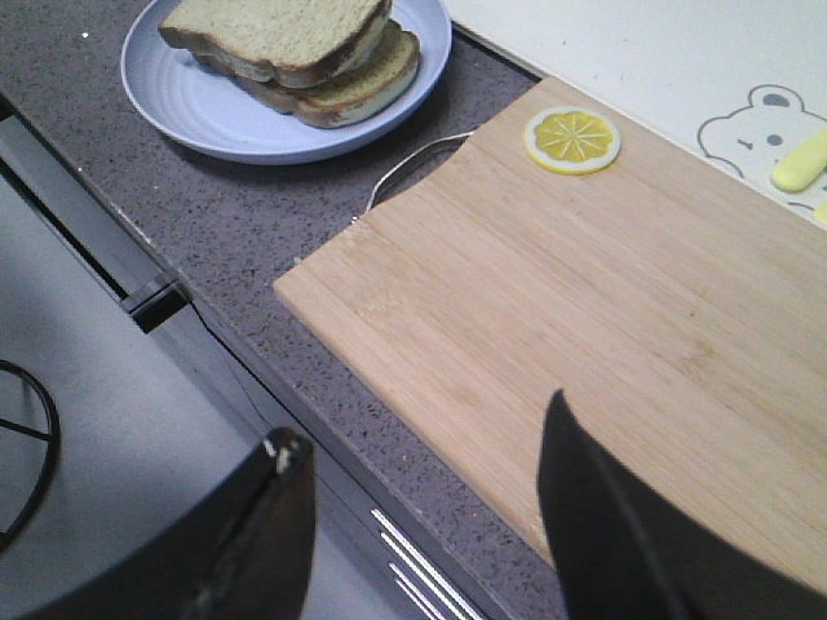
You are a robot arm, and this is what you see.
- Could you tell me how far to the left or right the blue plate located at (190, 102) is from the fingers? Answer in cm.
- Left by 16 centimeters
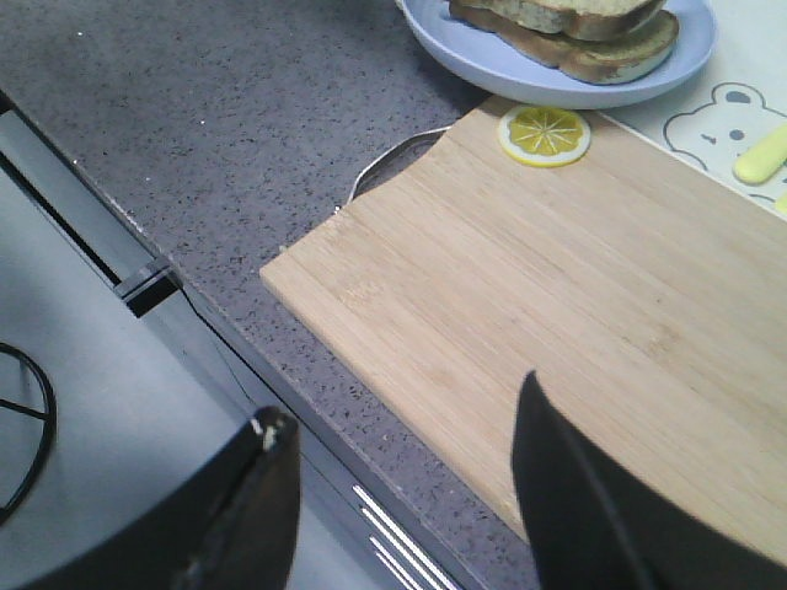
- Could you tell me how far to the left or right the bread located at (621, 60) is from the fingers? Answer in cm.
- Right by 15 centimeters
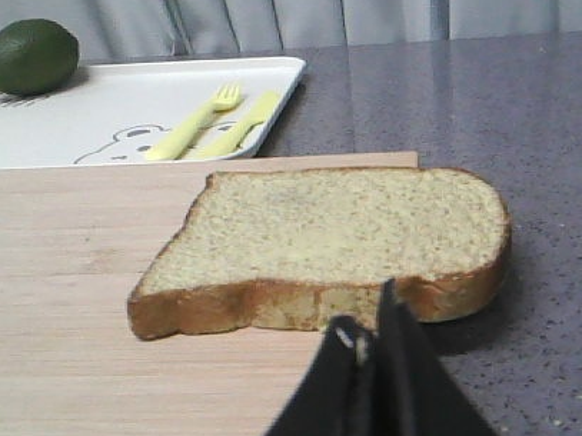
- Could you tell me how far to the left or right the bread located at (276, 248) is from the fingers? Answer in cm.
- Left by 4 centimeters
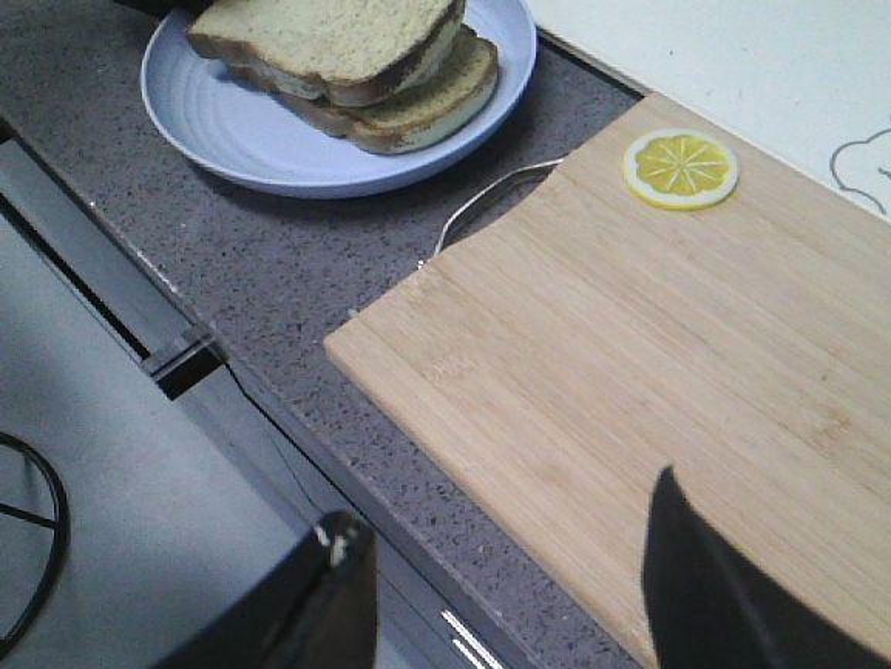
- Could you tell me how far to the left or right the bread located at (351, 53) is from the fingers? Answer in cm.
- Left by 8 centimeters
